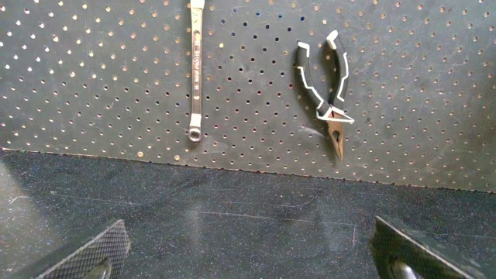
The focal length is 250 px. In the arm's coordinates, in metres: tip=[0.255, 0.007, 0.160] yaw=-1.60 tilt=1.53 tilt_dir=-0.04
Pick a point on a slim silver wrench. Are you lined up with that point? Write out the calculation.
Slim silver wrench: at (197, 41)
Where the gripper would land if lowered vertically: below the picture
Offset right in the picture ≈ -0.069 m
Offset up in the picture ≈ 0.231 m
Picture right, in the arm's axes = (cos(yaw), sin(yaw)) = (cos(-1.60), sin(-1.60)) = (-0.029, -1.000)
Picture up, in the arm's axes = (-sin(yaw), cos(yaw)) = (1.000, -0.029)
Move = offset right · picture right + offset up · picture up = -0.069 · (-0.029, -1.000) + 0.231 · (1.000, -0.029) = (0.233, 0.062) m
Goal = tip + move = (0.255, 0.007) + (0.233, 0.062) = (0.488, 0.069) m
Distance to move = √(0.233² + 0.062²) = 0.241 m
Lined up (within 0.02 m)? 0.241 ≥ 0.02, so no
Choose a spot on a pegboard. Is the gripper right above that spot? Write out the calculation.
Pegboard: at (95, 54)
Where the gripper would land if lowered vertically: below the picture
Offset right in the picture ≈ -0.190 m
Offset up in the picture ≈ 0.232 m
Picture right, in the arm's axes = (cos(yaw), sin(yaw)) = (cos(-1.60), sin(-1.60)) = (-0.029, -1.000)
Picture up, in the arm's axes = (-sin(yaw), cos(yaw)) = (1.000, -0.029)
Move = offset right · picture right + offset up · picture up = -0.190 · (-0.029, -1.000) + 0.232 · (1.000, -0.029) = (0.238, 0.183) m
Goal = tip + move = (0.255, 0.007) + (0.238, 0.183) = (0.493, 0.190) m
Distance to move = √(0.238² + 0.183²) = 0.300 m
Lined up (within 0.02 m)? 0.300 ≥ 0.02, so no
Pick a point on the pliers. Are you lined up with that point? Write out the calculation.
Pliers: at (331, 115)
Where the gripper would land if lowered vertically: below the picture
Offset right in the picture ≈ 0.101 m
Offset up in the picture ≈ 0.227 m
Picture right, in the arm's axes = (cos(yaw), sin(yaw)) = (cos(-1.60), sin(-1.60)) = (-0.029, -1.000)
Picture up, in the arm's axes = (-sin(yaw), cos(yaw)) = (1.000, -0.029)
Move = offset right · picture right + offset up · picture up = 0.101 · (-0.029, -1.000) + 0.227 · (1.000, -0.029) = (0.224, -0.108) m
Goal = tip + move = (0.255, 0.007) + (0.224, -0.108) = (0.479, -0.101) m
Distance to move = √(0.224² + (-0.108)²) = 0.249 m
Lined up (within 0.02 m)? 0.249 ≥ 0.02, so no
